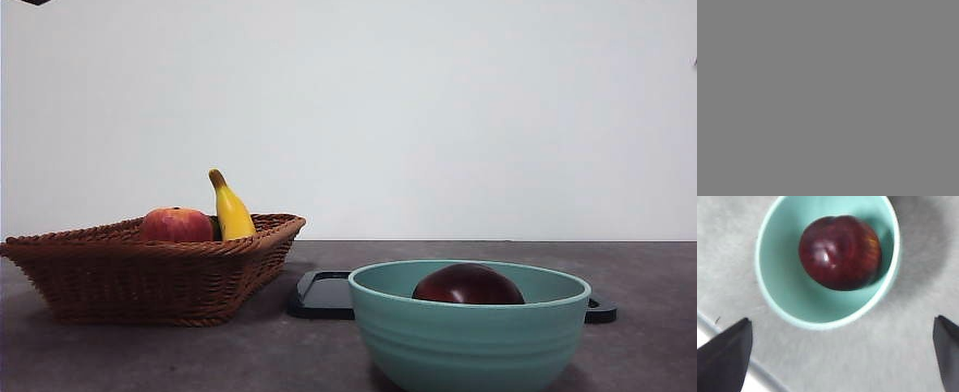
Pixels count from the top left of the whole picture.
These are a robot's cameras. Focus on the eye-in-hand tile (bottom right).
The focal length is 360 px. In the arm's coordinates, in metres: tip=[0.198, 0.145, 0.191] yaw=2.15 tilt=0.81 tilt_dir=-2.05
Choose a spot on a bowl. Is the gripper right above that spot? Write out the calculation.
Bowl: at (780, 265)
Spot straight below the gripper: (949, 345)
Offset right in the picture: about -0.136 m
Offset up in the picture: about 0.068 m
Picture right, in the arm's axes = (cos(yaw), sin(yaw)) = (cos(2.15), sin(2.15)) = (-0.547, 0.837)
Picture up, in the arm's axes = (-sin(yaw), cos(yaw)) = (-0.837, -0.547)
Move = offset right * picture right + offset up * picture up = -0.136 * (-0.547, 0.837) + 0.068 * (-0.837, -0.547) = (0.017, -0.151) m
Goal = tip + move = (0.198, 0.145) + (0.017, -0.151) = (0.215, -0.006) m
Distance to move = sqrt(0.017^2 + (-0.151)^2) = 0.152 m
Lined up (within 0.02 m)? 0.152 >= 0.02, so no
